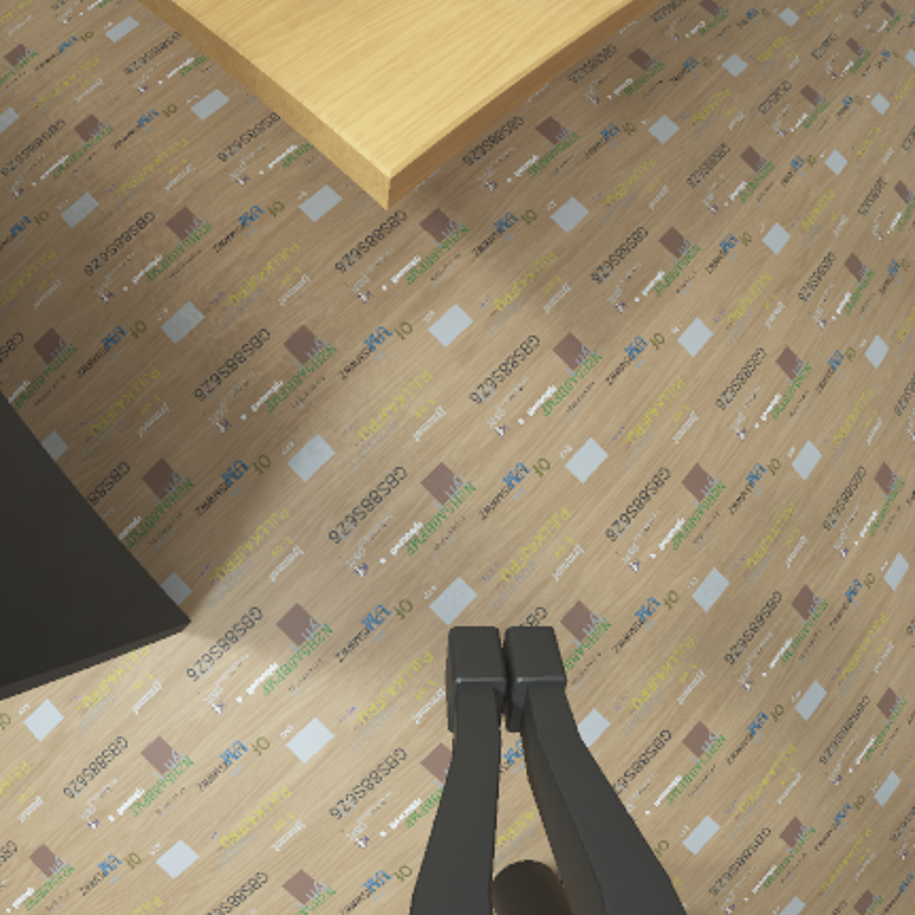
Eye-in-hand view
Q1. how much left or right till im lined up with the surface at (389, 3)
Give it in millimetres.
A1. 24 millimetres left

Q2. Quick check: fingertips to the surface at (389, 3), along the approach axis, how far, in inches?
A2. 9.1 inches

